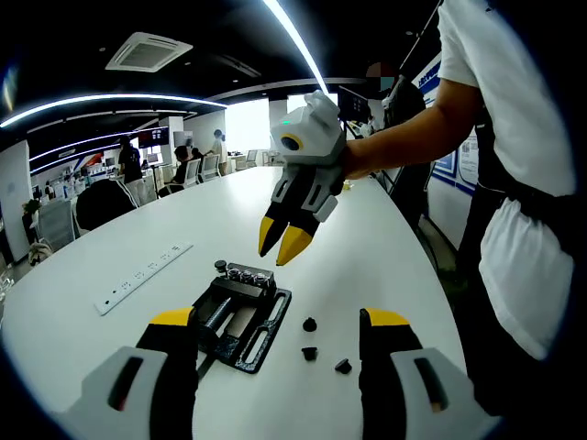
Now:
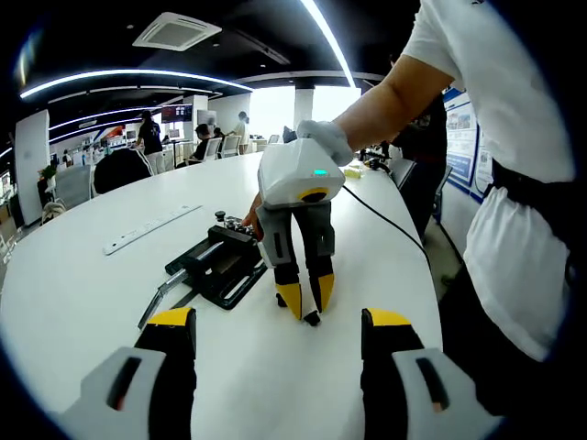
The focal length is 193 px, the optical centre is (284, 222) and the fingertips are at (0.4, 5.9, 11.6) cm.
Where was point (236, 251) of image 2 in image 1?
[246, 306]
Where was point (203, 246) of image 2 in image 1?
[208, 304]
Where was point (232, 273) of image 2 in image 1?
[248, 333]
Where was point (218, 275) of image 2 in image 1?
[235, 339]
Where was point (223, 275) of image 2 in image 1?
[240, 338]
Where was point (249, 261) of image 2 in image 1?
[263, 314]
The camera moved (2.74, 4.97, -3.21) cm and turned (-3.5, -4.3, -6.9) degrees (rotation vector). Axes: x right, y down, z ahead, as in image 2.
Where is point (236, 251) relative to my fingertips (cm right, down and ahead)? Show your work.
Same point in image 1: (246, 306)
Lens distortion: too large to triangulate
Estimated depth ≈ 28.6 cm
Right of the camera ≈ -7.4 cm
Down from the camera ≈ 4.5 cm
Offset = (right, down, depth) − fingertips = (-7.4, 4.5, 28.6) − (0.4, 5.9, 11.6) = (-7.8, -1.4, 17.0) cm
Between the fingers? no
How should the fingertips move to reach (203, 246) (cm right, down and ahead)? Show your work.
Same point in image 1: (208, 304)
Lens distortion: too large to triangulate
Estimated depth ≈ 29.1 cm
Right of the camera ≈ -13.2 cm
Down from the camera ≈ 3.9 cm
Offset = (right, down, depth) − fingertips = (-13.2, 3.9, 29.1) − (0.4, 5.9, 11.6) = (-13.6, -2.0, 17.5) cm
Between the fingers? no
